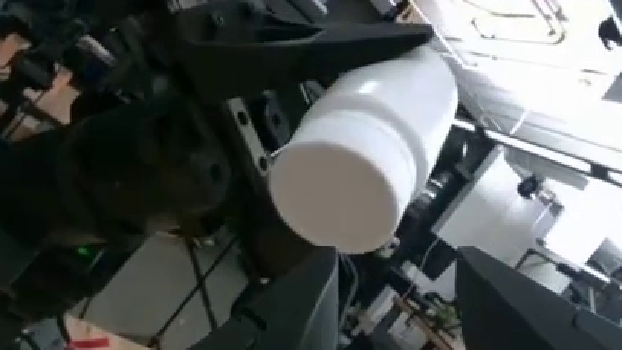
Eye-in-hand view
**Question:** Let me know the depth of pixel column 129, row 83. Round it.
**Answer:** 10 inches.

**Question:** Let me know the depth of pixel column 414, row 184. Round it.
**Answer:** 5 inches.

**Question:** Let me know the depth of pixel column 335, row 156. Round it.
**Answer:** 5 inches.

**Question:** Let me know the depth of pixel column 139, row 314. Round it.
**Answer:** 113 inches.

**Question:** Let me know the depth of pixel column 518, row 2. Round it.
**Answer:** 124 inches.

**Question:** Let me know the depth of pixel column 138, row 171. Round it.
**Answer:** 8 inches.

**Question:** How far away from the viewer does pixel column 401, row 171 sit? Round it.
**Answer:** 5 inches.

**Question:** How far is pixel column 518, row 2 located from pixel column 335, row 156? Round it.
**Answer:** 137 inches.

